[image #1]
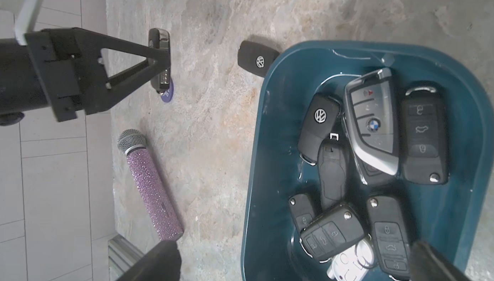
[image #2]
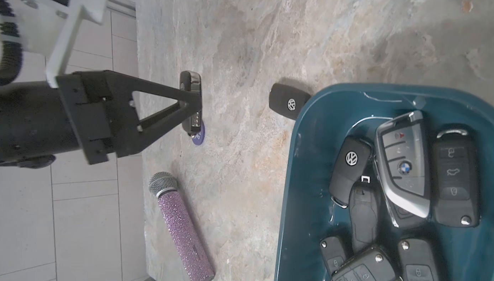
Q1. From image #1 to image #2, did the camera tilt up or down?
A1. Up

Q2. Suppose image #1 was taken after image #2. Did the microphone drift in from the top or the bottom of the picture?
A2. The bottom

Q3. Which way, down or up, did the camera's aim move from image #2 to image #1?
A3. Down

